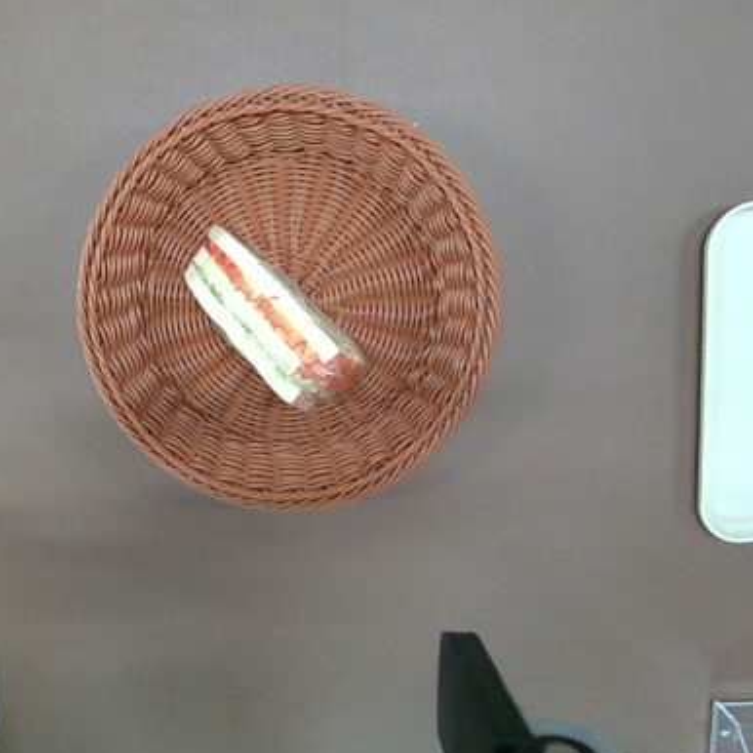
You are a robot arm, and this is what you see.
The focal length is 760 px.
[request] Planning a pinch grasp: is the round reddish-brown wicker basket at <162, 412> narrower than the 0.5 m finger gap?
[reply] yes
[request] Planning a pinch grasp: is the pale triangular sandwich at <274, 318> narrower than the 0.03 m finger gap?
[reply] no
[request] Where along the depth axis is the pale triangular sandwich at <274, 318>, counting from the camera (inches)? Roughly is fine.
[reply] Depth: 19 in.
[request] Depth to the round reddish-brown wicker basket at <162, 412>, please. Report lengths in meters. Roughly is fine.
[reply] Its depth is about 0.57 m.
